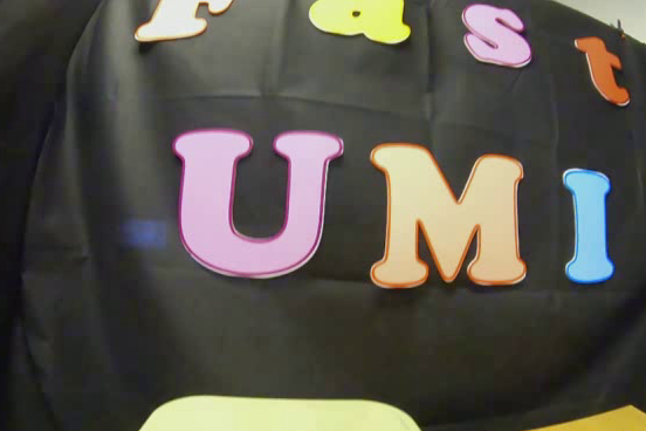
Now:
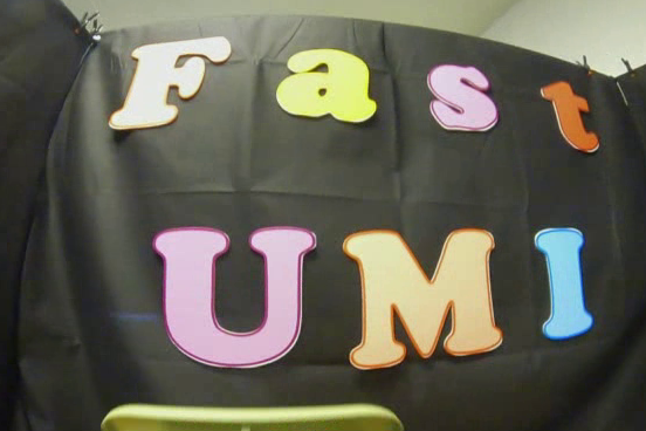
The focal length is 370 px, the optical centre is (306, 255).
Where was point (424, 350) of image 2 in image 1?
[447, 273]
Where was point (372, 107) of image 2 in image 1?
[406, 31]
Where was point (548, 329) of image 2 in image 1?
[570, 270]
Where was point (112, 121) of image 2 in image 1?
[139, 33]
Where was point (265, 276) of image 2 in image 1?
[287, 181]
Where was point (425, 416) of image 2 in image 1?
[443, 348]
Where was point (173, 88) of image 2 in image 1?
[203, 4]
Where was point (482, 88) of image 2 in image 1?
[517, 29]
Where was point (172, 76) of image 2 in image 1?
out of view
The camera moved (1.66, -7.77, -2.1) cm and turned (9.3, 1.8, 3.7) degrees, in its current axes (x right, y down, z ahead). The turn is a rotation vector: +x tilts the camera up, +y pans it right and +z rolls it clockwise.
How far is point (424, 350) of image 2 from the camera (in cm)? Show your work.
Match in image 1: (447, 273)
Lens distortion: too large to triangulate
Depth ≈ 65.3 cm
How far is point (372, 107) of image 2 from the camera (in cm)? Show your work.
Match in image 1: (406, 31)
Lens distortion: too large to triangulate
Depth ≈ 76.0 cm
